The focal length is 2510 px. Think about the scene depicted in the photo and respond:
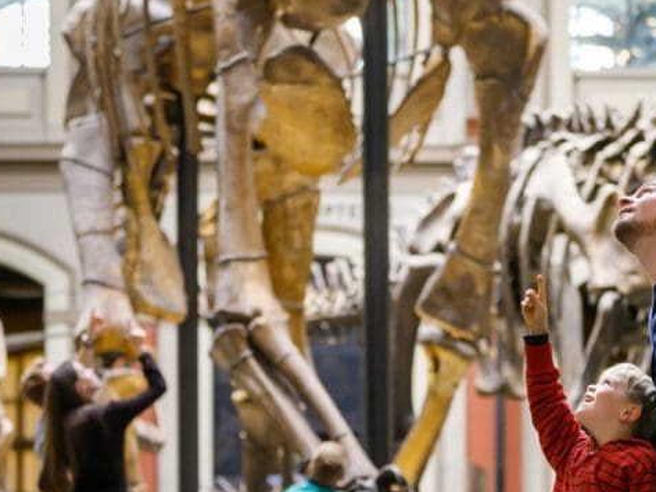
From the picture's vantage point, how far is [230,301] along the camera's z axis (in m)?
10.9

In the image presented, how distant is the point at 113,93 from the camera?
42.5 feet

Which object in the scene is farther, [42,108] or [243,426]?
[42,108]

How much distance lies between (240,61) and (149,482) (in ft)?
45.0

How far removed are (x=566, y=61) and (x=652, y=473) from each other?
19700 millimetres

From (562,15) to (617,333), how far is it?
12.7 metres

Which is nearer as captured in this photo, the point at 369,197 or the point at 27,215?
the point at 369,197

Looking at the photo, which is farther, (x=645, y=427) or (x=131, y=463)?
(x=131, y=463)

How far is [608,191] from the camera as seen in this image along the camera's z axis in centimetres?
1287

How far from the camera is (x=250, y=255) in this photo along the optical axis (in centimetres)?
1099

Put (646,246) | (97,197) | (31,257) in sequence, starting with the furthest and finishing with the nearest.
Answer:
(31,257) → (97,197) → (646,246)

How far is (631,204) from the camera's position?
5809 mm

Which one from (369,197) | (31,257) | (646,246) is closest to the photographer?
(646,246)

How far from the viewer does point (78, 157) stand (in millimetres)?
13061

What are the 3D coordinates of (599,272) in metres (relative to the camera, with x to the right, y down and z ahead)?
(1.38, 0.13, 12.70)

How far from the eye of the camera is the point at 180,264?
45.4 ft

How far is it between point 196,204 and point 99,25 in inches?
56.7

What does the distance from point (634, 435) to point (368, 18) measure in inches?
204

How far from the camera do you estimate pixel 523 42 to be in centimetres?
1126

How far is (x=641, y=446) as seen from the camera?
19.6 ft

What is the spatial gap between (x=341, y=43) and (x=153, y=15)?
1.03m

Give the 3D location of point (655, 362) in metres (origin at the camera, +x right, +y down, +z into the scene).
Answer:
(0.76, 0.27, 5.81)

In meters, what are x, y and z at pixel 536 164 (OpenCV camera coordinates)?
(1.15, -0.45, 13.78)
